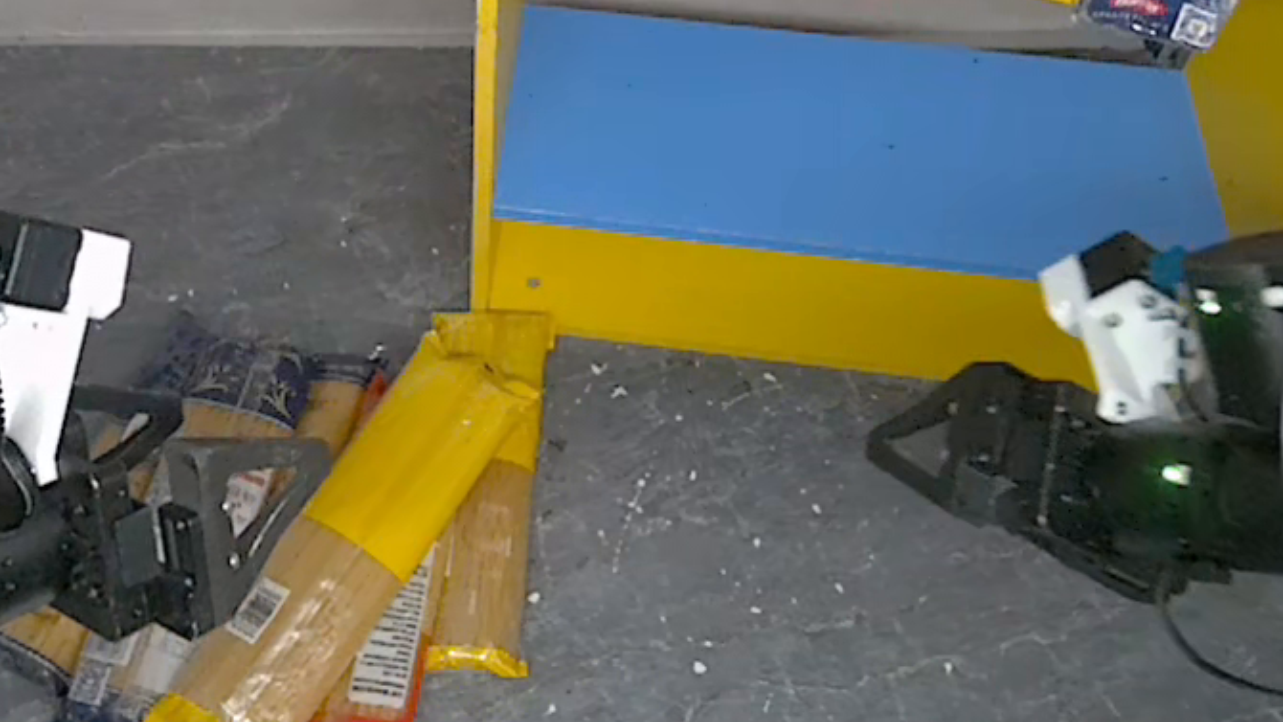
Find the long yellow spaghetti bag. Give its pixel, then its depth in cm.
(234, 701), 80.5 cm
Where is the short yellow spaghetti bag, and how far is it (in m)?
(483, 575), 0.893 m
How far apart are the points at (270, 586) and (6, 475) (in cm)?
39.7
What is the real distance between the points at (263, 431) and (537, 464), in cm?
18.9
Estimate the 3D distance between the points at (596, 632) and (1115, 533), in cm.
40.5
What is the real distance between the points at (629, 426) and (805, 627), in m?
0.178
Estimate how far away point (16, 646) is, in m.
0.859
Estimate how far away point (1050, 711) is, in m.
0.869
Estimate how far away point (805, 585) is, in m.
0.919
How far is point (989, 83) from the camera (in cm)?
101.7
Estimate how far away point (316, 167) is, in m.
1.149
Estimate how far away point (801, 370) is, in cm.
101.8
